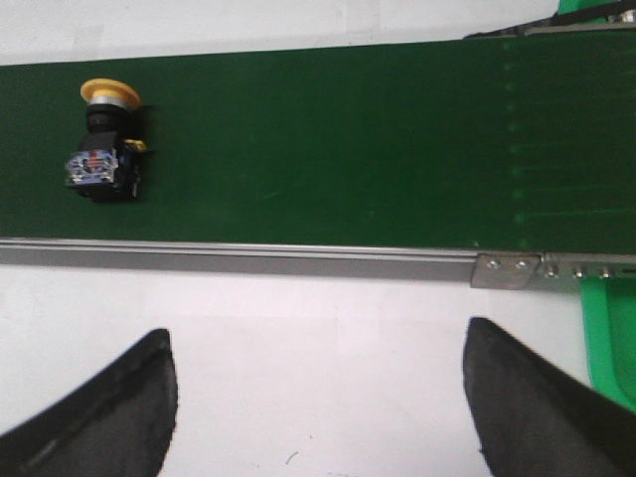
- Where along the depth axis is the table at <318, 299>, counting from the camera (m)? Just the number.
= 0.361
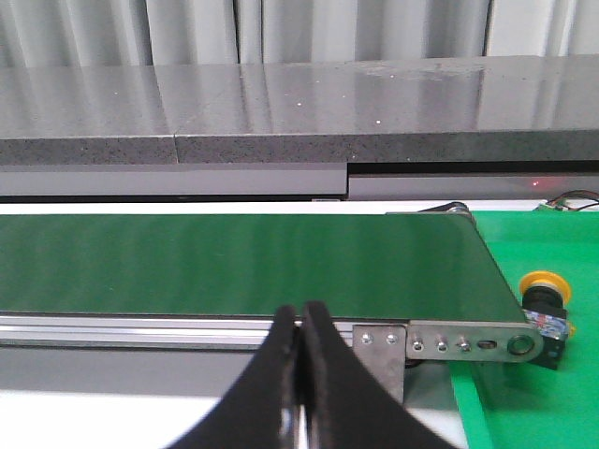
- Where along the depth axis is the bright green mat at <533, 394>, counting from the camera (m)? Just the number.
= 0.318
